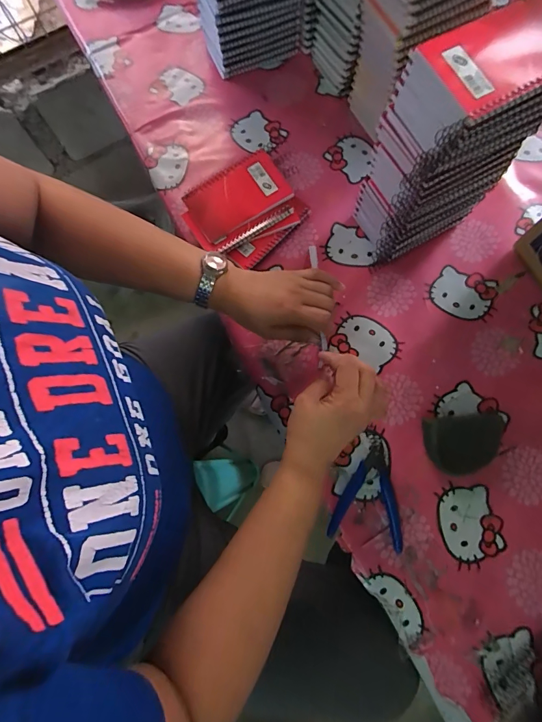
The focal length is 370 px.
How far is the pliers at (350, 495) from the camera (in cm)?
43.9
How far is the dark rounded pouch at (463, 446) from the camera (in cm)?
44.4
